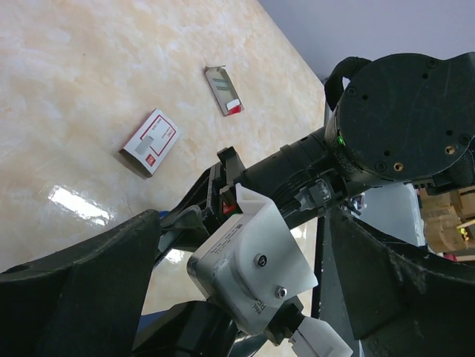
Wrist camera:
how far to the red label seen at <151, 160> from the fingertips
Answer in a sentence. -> The distance from the fingertips to the red label seen at <151, 160> is 174mm.
